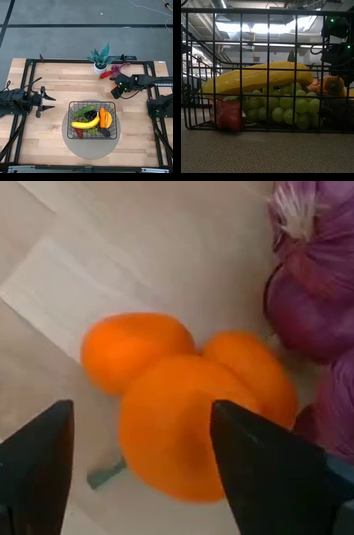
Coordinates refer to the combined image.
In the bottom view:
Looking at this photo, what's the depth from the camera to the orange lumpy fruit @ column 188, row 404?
0.123 m

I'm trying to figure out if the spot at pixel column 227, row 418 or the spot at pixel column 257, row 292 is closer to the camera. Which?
the spot at pixel column 227, row 418

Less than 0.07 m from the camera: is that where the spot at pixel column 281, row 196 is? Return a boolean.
false

